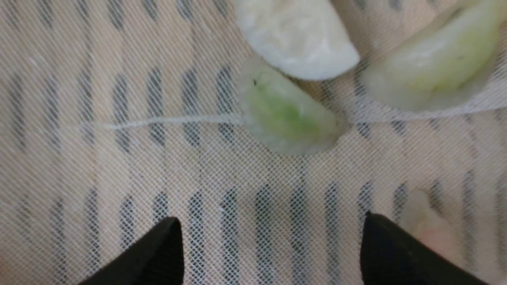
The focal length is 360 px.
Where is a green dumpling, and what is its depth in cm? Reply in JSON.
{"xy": [287, 114], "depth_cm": 12.3}
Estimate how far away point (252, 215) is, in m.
0.134
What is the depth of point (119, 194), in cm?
13.1
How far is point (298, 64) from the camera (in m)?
0.121
